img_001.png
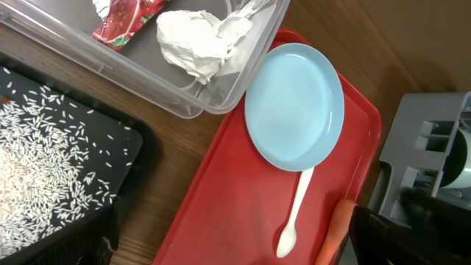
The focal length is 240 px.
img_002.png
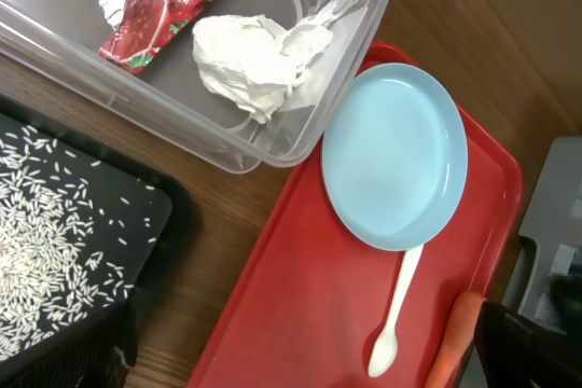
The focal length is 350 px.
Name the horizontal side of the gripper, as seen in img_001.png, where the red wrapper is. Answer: left
